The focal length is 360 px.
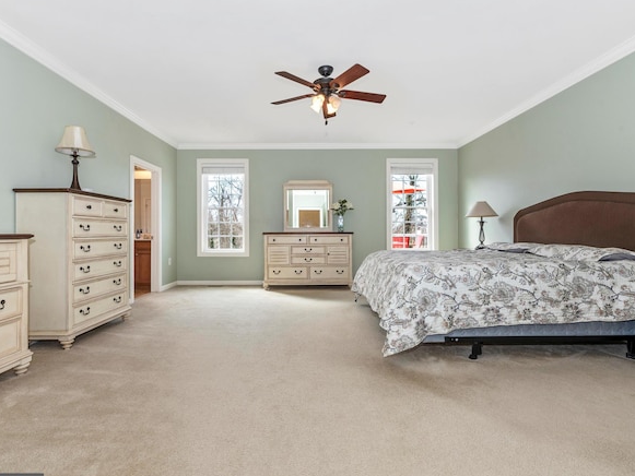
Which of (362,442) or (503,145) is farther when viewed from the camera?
(503,145)

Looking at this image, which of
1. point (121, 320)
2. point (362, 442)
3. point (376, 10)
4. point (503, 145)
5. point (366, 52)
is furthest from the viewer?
point (503, 145)

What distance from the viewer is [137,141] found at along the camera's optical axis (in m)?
4.93

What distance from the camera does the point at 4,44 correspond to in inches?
108

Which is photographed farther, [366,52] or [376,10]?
[366,52]

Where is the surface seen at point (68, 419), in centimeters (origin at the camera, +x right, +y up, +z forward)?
(-122, -89, 175)

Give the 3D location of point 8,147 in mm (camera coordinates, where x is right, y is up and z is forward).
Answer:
(-2403, 701, 2767)

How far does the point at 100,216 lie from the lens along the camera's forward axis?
3.24 m

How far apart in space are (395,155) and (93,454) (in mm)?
6031

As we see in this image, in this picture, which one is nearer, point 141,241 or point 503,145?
point 503,145

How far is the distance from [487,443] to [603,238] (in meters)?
2.63

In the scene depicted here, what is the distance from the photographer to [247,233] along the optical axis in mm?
6454

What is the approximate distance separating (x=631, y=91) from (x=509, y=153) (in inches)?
70.6

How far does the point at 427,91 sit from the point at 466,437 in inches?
143

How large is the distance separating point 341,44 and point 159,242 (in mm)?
4119

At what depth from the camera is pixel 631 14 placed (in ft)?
8.95

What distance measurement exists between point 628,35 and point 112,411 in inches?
179

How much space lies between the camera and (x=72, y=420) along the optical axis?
5.72 ft

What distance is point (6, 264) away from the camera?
2.21 metres

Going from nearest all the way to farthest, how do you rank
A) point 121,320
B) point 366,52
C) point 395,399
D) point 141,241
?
1. point 395,399
2. point 366,52
3. point 121,320
4. point 141,241

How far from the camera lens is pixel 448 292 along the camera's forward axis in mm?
2590

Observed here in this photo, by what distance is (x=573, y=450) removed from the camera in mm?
1549

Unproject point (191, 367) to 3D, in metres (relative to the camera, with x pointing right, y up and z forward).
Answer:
(-0.86, -0.89, 2.46)
